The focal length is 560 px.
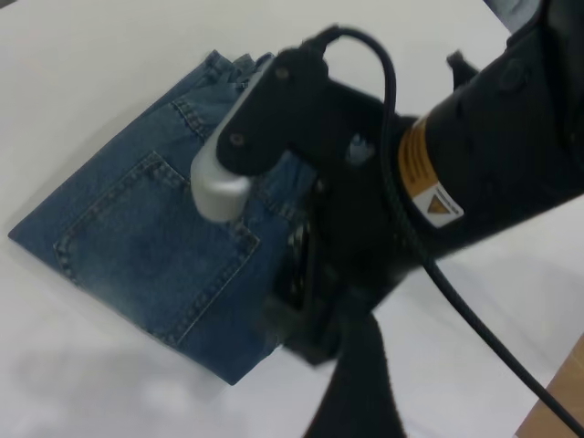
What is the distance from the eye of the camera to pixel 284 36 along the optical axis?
1.494 ft

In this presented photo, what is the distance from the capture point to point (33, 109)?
1.226 ft

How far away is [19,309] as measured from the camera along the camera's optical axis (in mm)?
353

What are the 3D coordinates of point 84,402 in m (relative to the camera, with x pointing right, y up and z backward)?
(-0.134, -0.111, -0.354)

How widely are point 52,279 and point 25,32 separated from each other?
17.1 cm

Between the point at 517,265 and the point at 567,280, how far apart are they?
55 millimetres

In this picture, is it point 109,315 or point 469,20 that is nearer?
point 109,315

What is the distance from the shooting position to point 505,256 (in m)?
0.504

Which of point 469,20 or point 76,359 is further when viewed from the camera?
point 469,20

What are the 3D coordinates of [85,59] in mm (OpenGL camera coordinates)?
(-149, 116, -395)

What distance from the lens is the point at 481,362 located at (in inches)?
18.49

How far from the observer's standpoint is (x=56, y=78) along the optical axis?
1.262 ft

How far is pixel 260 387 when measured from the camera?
0.397 meters

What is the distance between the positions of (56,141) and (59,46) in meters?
0.071

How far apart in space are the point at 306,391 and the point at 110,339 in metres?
0.143

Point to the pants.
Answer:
(147, 245)

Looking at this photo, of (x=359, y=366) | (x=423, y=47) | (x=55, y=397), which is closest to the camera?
(x=359, y=366)

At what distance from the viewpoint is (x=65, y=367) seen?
0.354 m
